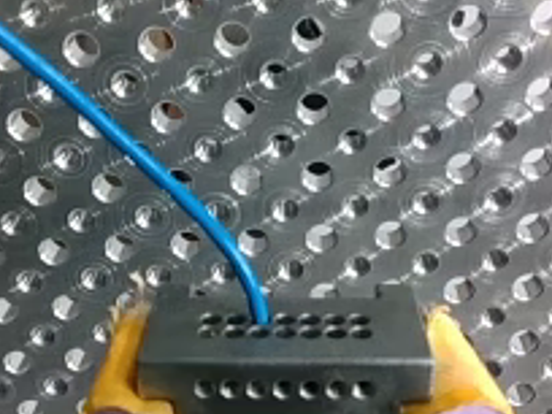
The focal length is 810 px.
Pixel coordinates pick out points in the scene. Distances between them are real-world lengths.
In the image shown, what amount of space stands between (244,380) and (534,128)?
0.139 metres

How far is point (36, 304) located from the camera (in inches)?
9.93

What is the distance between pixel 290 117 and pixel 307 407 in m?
0.120

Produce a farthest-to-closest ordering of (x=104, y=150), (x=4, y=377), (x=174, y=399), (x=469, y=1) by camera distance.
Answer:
1. (x=4, y=377)
2. (x=104, y=150)
3. (x=469, y=1)
4. (x=174, y=399)

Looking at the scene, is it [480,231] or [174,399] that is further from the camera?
[480,231]

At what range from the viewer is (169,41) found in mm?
215

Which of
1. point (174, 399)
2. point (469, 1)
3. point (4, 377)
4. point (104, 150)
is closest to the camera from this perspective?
point (174, 399)

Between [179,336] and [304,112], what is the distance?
11.5 centimetres

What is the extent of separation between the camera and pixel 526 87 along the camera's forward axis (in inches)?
8.51

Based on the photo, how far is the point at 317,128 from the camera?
0.733 feet

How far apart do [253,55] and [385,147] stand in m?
0.044

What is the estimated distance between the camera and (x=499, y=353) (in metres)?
0.254

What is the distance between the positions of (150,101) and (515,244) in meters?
0.112

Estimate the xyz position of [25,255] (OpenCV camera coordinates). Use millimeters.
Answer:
(-75, 15, 245)

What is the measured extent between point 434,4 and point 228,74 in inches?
2.19

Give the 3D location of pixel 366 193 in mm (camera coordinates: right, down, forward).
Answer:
(26, -4, 231)

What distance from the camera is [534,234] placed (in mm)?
236

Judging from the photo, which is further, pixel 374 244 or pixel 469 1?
pixel 374 244

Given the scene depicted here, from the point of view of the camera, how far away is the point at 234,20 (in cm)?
21.1

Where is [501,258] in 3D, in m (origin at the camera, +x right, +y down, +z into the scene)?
(0.067, 0.015, 0.241)

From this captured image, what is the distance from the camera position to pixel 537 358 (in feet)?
0.835

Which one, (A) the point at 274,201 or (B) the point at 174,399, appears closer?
(B) the point at 174,399

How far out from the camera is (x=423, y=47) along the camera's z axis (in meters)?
0.212
